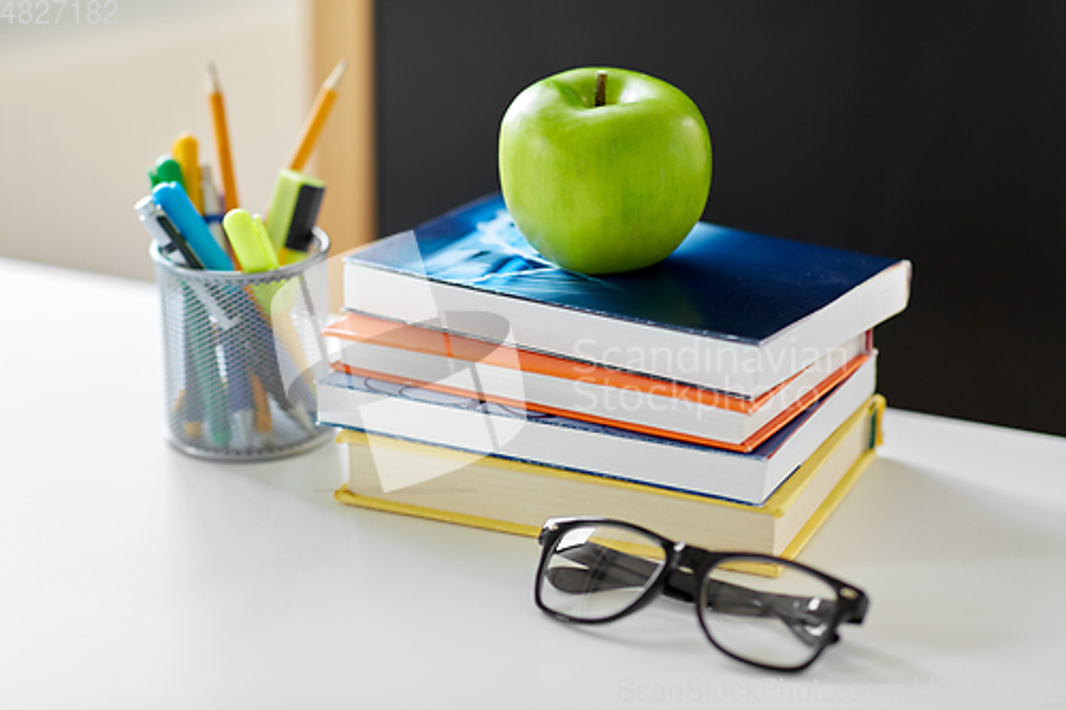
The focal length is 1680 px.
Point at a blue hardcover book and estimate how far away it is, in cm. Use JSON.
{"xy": [642, 310], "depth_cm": 65.5}
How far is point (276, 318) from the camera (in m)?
0.73
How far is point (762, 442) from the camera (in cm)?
64.9
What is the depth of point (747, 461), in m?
0.64
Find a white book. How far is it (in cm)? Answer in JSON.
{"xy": [587, 436], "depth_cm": 66.7}
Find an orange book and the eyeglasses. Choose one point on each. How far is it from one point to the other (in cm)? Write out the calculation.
Orange book: at (580, 382), depth ≈ 66.3 cm
Eyeglasses: at (706, 578), depth ≈ 62.6 cm
Offset across the image ≈ 8.6 cm
Depth offset = 66.3 - 62.6 = 3.7 cm
Total distance = √(offset across the image² + depth offset²) = √(8.6² + 3.7²) = 9.4 cm
